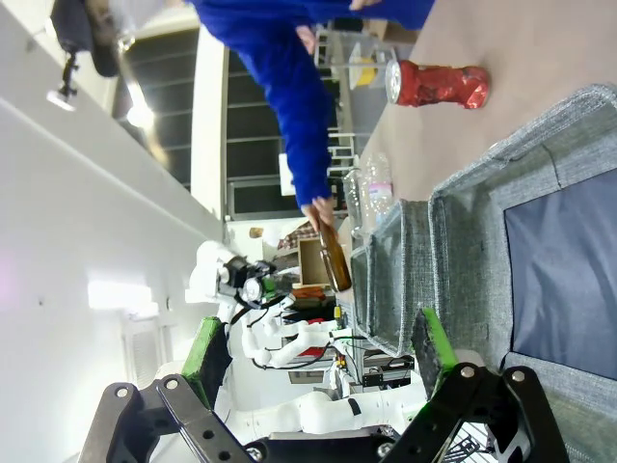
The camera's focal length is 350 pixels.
Calculate the distance from the point at x=85, y=122 to the point at x=226, y=77. Measure in metres.

3.91 meters.

Camera-to-point at x=177, y=75 range, in metres?

5.17 meters.

Tell me the distance between the camera and the point at x=226, y=77. Measure in metres.

5.55 meters.

How far away from the viewer does the point at x=144, y=127 sit, in metres?

4.41 meters.

I wonder if the point at x=85, y=122 is further away from the camera than the point at x=151, y=312.

No.

Of the point at x=144, y=207 and the point at x=73, y=227, which is a longer way from the camera?

The point at x=144, y=207.

